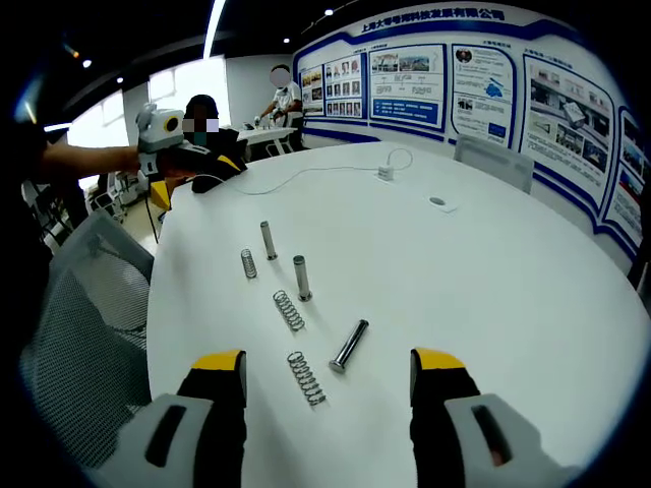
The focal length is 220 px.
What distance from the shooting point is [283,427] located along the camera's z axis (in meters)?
0.129

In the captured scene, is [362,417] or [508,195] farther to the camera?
[508,195]

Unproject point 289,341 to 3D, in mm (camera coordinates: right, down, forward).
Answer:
(-40, 89, 200)

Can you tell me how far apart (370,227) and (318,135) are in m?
4.059

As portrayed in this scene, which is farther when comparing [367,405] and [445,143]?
[445,143]

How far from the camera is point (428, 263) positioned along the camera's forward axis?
28.3 cm

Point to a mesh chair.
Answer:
[80, 336]

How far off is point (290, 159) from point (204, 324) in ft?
2.406

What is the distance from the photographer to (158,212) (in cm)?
237.3

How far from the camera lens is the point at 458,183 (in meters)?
0.568

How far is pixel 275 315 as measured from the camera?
225 millimetres

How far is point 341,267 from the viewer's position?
0.933 feet

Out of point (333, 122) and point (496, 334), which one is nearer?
point (496, 334)

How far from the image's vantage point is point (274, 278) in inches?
10.73

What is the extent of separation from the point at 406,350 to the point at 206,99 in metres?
1.149

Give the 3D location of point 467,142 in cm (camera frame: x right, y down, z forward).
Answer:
(67.2, -53.0, 78.6)

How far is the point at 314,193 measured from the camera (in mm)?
487

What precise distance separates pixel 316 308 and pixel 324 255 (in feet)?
0.305
